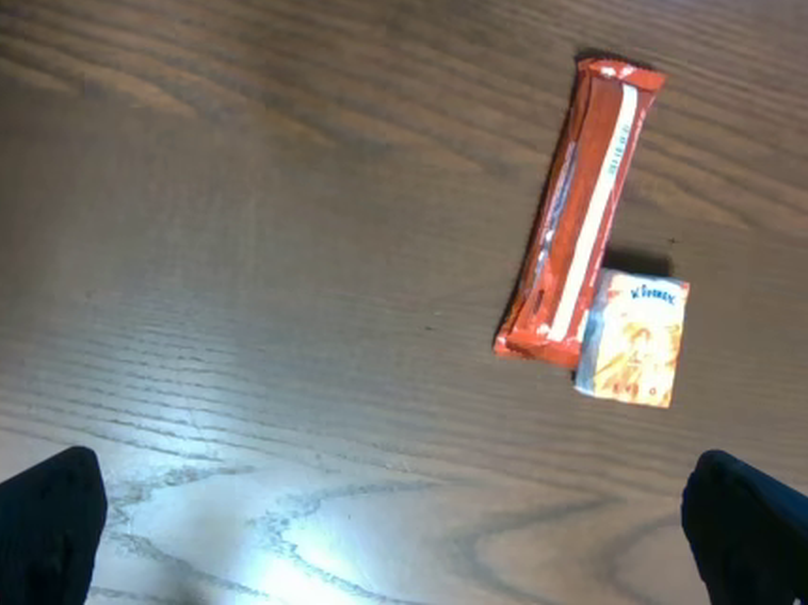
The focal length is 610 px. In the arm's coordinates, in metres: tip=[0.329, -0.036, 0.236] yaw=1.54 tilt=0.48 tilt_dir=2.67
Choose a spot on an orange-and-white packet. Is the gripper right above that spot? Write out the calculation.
Orange-and-white packet: pixel (543, 328)
Spot straight below the gripper: (289, 318)
Offset right in the image: about 0.142 m
Offset up in the image: about -0.006 m
Image right, in the arm's axes = (cos(yaw), sin(yaw)) = (cos(1.54), sin(1.54)) = (0.031, 1.000)
Image up, in the arm's axes = (-sin(yaw), cos(yaw)) = (-1.000, 0.031)
Move = offset right * image right + offset up * image up = 0.142 * (0.031, 1.000) + (-0.006) * (-1.000, 0.031) = (0.010, 0.142) m
Target = tip + move = (0.329, -0.036) + (0.010, 0.142) = (0.339, 0.106) m
Length of the move = sqrt(0.010^2 + 0.142^2) = 0.142 m
Lined up (within 0.02 m)? 0.142 >= 0.02, so no
